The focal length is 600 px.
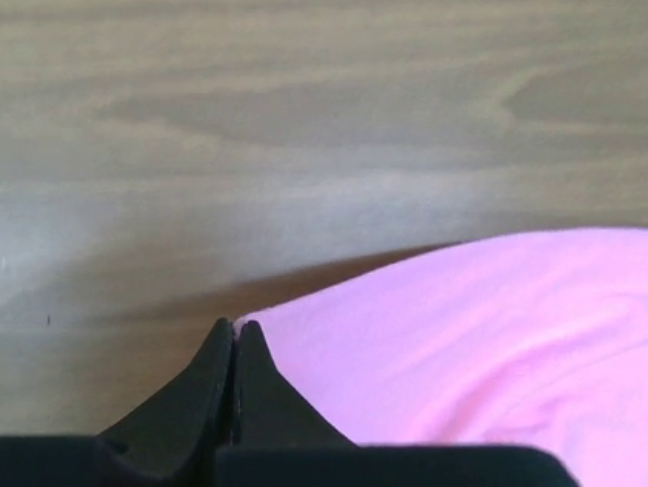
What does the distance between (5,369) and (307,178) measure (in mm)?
147

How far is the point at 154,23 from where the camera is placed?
246 millimetres

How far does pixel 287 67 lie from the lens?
10.45 inches

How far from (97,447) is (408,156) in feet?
0.853

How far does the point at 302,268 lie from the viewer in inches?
10.41

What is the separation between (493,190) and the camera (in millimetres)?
299

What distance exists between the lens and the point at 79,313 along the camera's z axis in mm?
231

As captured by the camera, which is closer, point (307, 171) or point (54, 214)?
point (54, 214)

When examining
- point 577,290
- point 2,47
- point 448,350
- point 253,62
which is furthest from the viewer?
point 577,290

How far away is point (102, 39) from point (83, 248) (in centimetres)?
8.6

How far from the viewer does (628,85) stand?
0.330 metres

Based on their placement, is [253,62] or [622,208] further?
[622,208]

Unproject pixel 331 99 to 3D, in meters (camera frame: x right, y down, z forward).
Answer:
(0.003, -0.064, 0.272)

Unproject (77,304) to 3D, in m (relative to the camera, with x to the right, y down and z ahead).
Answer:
(-0.098, 0.024, 0.231)

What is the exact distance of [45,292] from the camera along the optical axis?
227mm

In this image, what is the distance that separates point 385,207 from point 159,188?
0.102 metres

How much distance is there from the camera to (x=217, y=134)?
254 mm

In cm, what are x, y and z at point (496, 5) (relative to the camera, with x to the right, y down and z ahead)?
(8.3, -11.5, 30.4)

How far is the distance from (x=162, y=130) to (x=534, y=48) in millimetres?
189

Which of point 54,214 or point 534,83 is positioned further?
point 534,83

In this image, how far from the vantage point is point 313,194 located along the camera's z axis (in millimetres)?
267

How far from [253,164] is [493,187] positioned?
11.9 cm

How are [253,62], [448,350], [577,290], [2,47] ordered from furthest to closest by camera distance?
[577,290]
[448,350]
[253,62]
[2,47]
